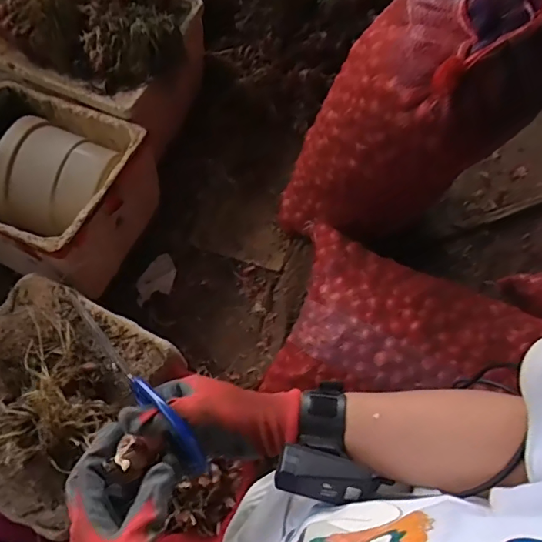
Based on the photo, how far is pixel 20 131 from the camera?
118.5 cm

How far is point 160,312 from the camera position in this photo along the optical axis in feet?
4.792

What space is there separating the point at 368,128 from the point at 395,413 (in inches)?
29.88

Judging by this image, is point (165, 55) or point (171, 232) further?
point (171, 232)

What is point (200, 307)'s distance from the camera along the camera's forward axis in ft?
4.920

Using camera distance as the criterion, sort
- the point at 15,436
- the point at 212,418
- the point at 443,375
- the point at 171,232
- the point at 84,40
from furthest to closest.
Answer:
the point at 171,232 > the point at 84,40 > the point at 443,375 > the point at 15,436 > the point at 212,418

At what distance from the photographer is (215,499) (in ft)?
3.420

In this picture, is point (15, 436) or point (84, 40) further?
point (84, 40)

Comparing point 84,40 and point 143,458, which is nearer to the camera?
point 143,458

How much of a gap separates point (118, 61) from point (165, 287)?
641 millimetres

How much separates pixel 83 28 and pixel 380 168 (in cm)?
87.2

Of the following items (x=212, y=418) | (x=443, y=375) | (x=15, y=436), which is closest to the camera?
(x=212, y=418)

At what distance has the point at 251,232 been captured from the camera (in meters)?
1.633

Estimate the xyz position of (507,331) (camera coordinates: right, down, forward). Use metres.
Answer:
(0.626, 0.162, 1.319)

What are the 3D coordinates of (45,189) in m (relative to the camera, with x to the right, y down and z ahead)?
(-0.570, -0.207, 1.204)

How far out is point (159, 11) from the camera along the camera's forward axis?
4.265ft

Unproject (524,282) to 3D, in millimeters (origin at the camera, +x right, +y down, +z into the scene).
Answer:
(841, 40, 1664)

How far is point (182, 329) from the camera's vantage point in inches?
57.73

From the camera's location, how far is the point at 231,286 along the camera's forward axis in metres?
1.525

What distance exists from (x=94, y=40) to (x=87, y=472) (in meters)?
1.233

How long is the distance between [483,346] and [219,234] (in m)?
0.858

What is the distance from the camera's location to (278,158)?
1683 millimetres

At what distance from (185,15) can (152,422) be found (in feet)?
4.452
